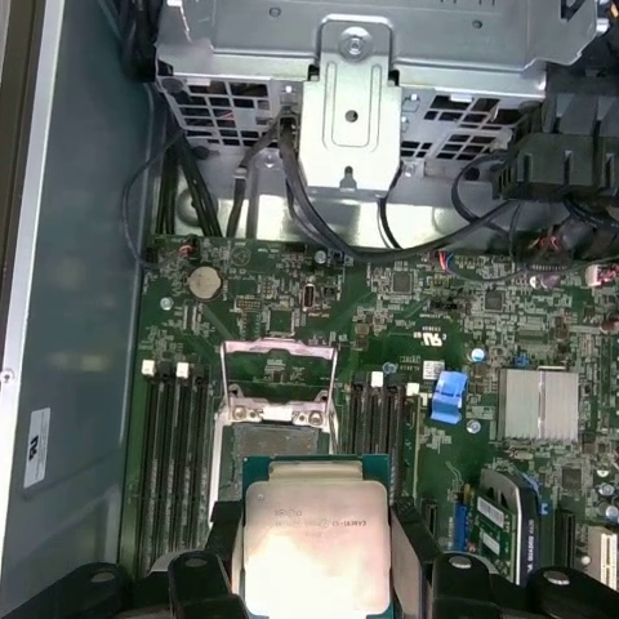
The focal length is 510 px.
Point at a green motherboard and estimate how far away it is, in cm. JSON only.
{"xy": [400, 323], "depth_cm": 31.9}
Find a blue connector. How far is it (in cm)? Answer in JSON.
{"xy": [446, 405], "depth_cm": 31.1}
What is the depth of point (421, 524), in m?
0.130
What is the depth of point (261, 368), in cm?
31.7
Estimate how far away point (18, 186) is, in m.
0.174
